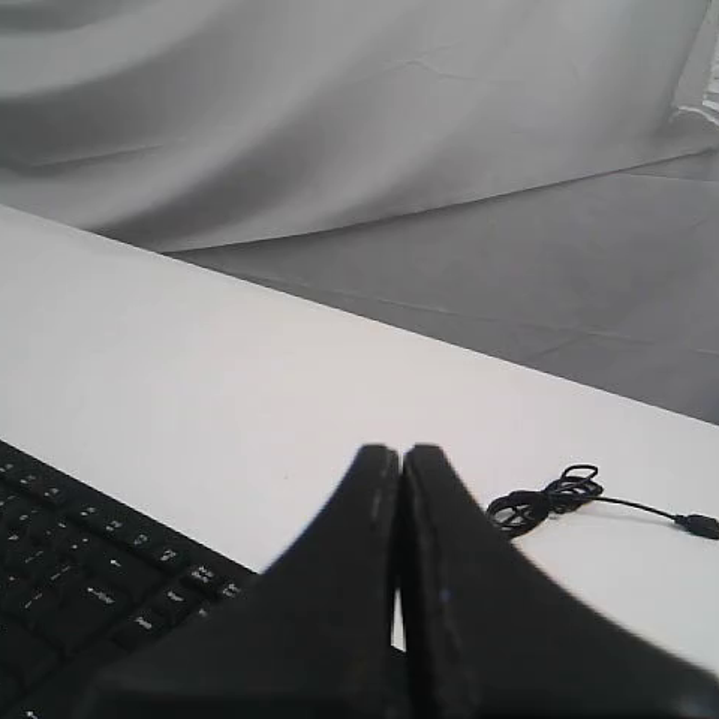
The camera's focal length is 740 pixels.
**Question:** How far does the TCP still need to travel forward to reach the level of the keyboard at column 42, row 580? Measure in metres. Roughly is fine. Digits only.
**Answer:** 0.19

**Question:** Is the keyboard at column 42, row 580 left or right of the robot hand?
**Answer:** left

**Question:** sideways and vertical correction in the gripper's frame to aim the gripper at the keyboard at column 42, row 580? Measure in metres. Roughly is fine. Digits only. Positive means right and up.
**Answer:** (-0.16, -0.16)

